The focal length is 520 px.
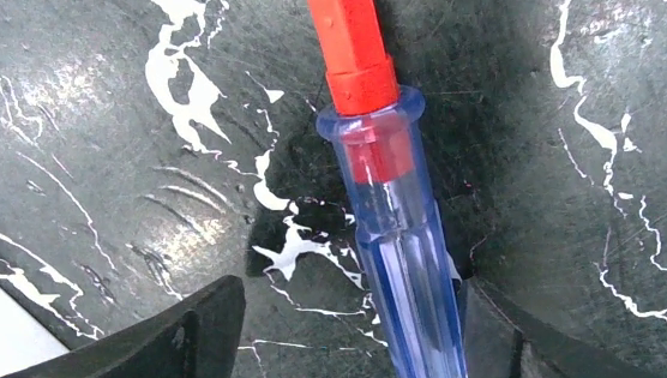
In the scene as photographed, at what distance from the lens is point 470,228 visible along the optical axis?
0.138 meters

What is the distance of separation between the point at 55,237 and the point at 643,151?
0.165 m

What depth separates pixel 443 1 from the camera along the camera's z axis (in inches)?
4.49

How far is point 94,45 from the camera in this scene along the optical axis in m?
0.131

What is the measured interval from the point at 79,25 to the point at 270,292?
0.280 feet

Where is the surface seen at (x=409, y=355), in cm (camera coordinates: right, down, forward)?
(2.1, 4.6, 13.9)

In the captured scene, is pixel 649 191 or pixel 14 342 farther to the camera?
pixel 14 342

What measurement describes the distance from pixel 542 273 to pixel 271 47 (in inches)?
3.69

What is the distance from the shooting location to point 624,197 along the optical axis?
5.01 inches

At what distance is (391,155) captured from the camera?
0.365ft

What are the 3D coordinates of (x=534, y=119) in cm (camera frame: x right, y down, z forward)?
(4.8, -1.7, 12.2)

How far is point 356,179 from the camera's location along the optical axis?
11.7 cm

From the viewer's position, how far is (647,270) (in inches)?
5.35

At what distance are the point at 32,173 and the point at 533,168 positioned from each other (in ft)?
0.445

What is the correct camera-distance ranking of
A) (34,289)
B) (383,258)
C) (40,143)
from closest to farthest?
(383,258) → (40,143) → (34,289)

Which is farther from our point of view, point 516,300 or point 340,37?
point 516,300

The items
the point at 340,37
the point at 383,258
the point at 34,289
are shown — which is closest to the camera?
the point at 340,37

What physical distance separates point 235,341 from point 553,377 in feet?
0.317

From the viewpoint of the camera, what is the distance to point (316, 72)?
0.412 feet

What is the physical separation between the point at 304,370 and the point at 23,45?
0.399ft

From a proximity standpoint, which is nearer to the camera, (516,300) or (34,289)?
(516,300)

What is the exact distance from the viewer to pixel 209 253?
0.510 ft

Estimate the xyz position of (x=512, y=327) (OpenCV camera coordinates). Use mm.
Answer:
(35, 27, 97)
